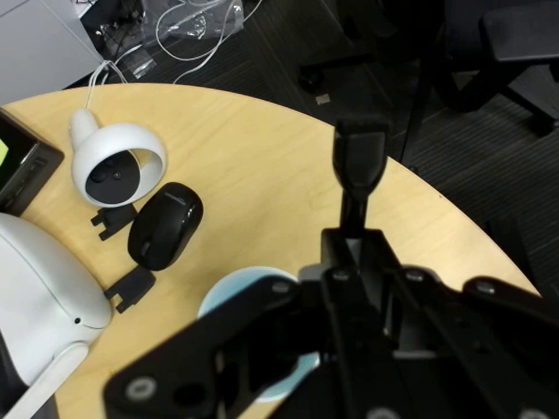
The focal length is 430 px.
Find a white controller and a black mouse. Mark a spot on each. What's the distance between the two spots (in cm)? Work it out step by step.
White controller: at (119, 166), depth ~ 45.3 cm
Black mouse: at (165, 226), depth ~ 42.9 cm
Gap across the image ~ 8.4 cm
Depth gap = 45.3 - 42.9 = 2.4 cm
Distance = sqrt(gap across the image**2 + depth gap**2) = sqrt(8.4**2 + 2.4**2) = 8.7 cm
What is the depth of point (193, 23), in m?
1.29
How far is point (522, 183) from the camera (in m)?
1.11
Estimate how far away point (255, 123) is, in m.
0.47
